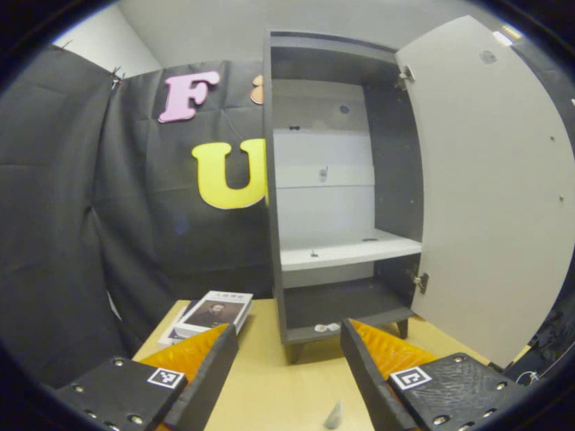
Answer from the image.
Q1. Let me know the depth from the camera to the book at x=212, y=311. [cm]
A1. 61.0

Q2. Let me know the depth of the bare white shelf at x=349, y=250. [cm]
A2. 49.8

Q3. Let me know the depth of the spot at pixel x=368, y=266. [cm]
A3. 73.9

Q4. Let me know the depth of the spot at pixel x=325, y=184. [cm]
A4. 72.8

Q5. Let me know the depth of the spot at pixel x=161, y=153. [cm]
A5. 84.3

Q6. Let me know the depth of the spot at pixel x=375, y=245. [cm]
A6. 52.8

